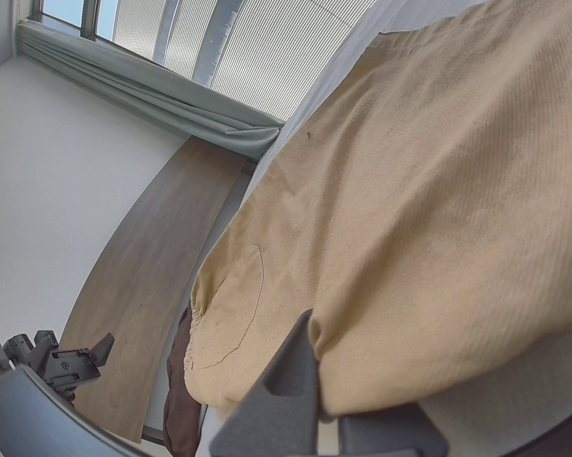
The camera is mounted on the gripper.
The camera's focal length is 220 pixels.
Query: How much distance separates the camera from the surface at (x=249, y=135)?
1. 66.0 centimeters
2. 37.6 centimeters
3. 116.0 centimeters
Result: 3
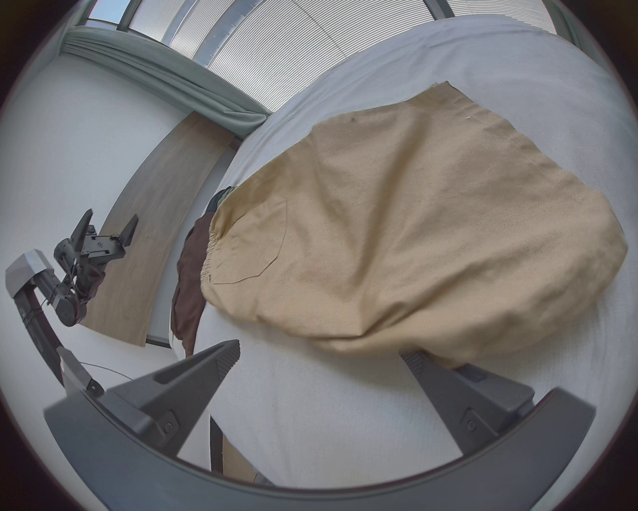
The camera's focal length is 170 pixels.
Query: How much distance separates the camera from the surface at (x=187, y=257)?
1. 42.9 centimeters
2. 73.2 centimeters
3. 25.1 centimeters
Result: 1
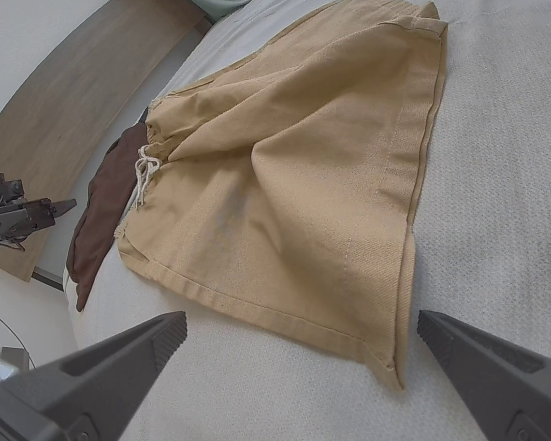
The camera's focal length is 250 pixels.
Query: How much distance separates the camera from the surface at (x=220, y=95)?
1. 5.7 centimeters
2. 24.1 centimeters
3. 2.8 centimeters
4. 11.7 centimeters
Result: 2
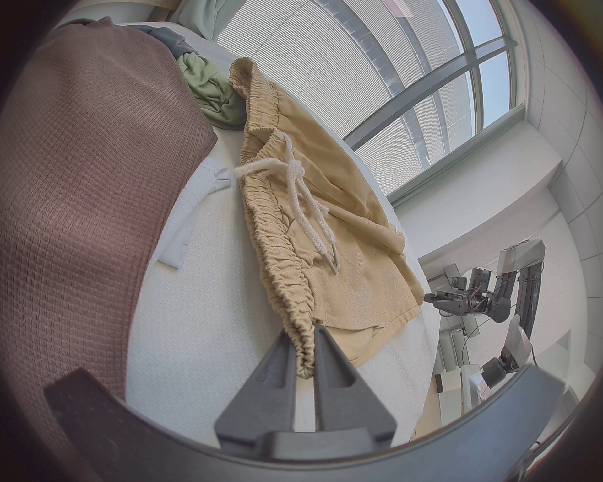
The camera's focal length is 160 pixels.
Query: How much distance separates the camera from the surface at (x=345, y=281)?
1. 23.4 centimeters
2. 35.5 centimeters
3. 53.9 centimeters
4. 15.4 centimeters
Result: 4
